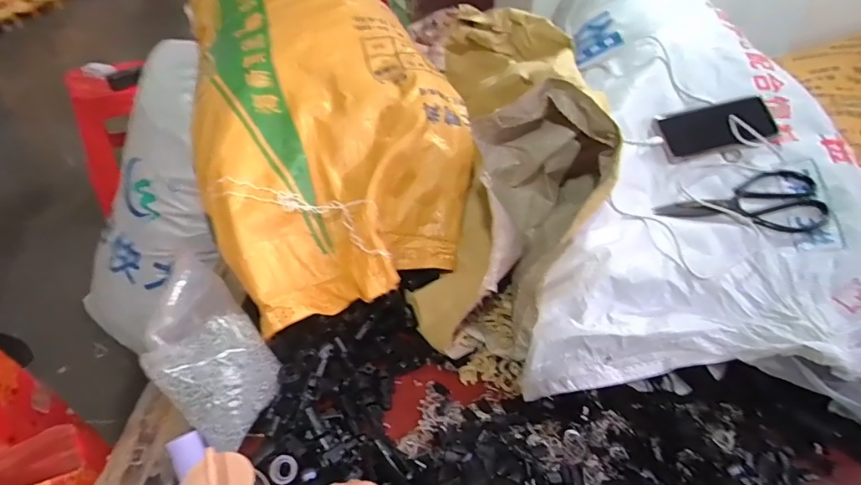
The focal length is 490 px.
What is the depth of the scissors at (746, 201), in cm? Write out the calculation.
Edges: (653, 209), (829, 209)
Actual span across the line of sight ≈ 22.9 cm
Span in the image = 829 − 653 = 176 px
Depth = focal length × actual span ÷ span in the image = 490 × 22.9 ÷ 176 = 63.8 cm
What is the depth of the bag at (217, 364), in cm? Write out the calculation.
Edges: (164, 290), (267, 406)
Actual span across the line of sight ≈ 17.7 cm
Span in the image = √((267 − 164)² + (406 − 290)²) = 155 px
Depth = focal length × actual span ÷ span in the image = 490 × 17.7 ÷ 155 = 56.0 cm
